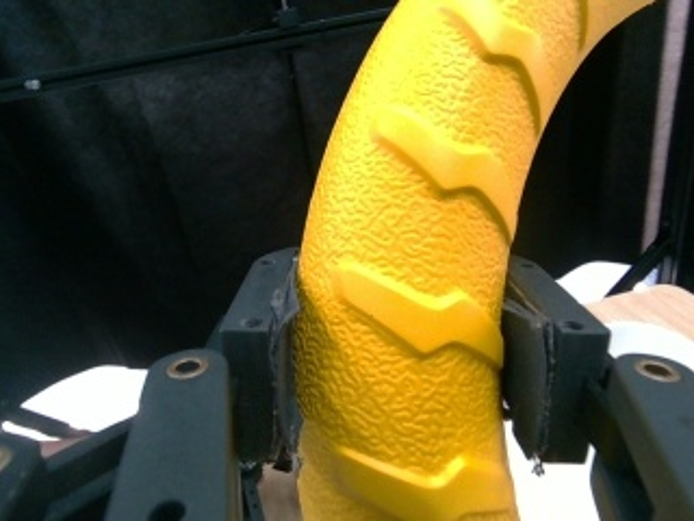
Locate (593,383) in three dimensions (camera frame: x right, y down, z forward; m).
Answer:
(0.038, 0.019, 0.073)

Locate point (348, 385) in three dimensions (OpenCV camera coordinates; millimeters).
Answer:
(0, 21, 81)

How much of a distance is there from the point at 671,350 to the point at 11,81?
1220 millimetres

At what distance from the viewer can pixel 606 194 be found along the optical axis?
4.590 ft

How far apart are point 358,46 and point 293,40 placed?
0.619 ft

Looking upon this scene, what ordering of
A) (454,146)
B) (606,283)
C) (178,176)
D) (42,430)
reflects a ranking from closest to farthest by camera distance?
(454,146)
(178,176)
(42,430)
(606,283)

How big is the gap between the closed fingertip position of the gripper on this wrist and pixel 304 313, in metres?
0.032

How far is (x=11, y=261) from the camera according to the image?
124.3 centimetres

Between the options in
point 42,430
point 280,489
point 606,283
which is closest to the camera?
point 280,489

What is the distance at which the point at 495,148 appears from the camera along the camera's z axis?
7.8 centimetres

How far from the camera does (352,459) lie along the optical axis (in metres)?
0.080

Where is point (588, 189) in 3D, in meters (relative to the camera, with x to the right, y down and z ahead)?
(0.728, -0.212, 1.403)

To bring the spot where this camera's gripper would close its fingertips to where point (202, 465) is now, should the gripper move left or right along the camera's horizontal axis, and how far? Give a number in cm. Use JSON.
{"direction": "left", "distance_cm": 2.7}

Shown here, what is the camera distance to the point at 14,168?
1.135m

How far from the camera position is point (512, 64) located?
76 millimetres

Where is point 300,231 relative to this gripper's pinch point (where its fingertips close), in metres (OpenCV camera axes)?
(-0.141, -0.089, 1.219)

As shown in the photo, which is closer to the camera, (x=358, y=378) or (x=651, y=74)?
(x=358, y=378)

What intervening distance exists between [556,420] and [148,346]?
1.478 meters

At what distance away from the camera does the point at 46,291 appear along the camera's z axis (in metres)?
1.292

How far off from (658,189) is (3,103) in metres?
1.748

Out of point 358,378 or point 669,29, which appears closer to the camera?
point 358,378

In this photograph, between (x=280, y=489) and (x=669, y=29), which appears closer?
(x=280, y=489)

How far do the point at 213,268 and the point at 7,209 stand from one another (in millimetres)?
519

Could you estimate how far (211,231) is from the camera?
1.265 metres

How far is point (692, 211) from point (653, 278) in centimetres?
24.1

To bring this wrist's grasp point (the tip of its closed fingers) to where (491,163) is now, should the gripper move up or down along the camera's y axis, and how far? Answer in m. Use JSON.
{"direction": "up", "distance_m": 0.022}

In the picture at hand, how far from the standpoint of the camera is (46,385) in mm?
1421
